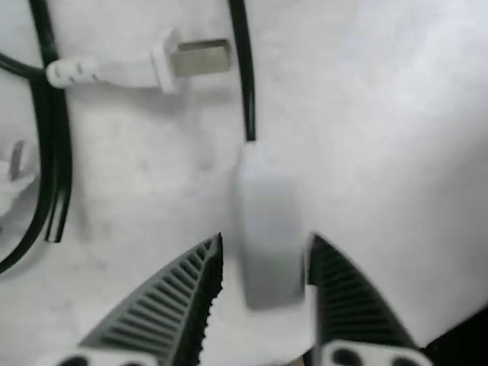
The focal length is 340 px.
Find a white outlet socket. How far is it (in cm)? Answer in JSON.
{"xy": [267, 207], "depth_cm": 12.1}
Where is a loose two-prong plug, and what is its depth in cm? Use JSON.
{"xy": [146, 69], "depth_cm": 9.4}
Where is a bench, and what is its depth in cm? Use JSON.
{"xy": [396, 114], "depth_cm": 11.9}
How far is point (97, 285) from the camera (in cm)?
15.8
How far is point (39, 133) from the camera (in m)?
0.11
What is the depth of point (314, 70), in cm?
11.1
